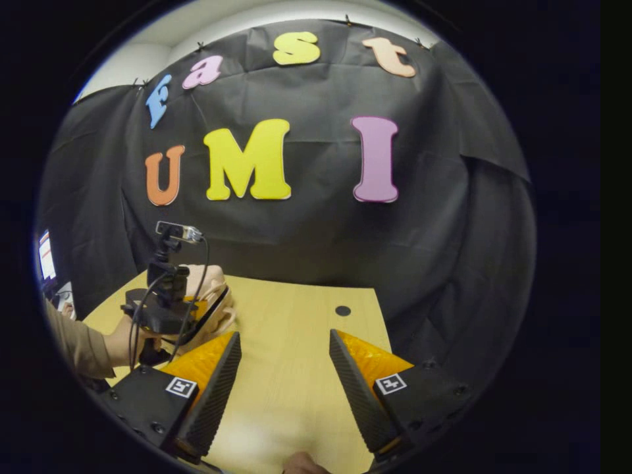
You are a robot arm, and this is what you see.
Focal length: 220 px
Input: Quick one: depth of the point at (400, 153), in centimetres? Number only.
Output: 68.0
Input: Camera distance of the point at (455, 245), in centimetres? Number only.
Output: 78.5
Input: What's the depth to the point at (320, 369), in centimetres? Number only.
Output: 44.8
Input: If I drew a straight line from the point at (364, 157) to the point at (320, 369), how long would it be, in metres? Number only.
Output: 0.733
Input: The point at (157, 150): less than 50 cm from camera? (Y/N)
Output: N
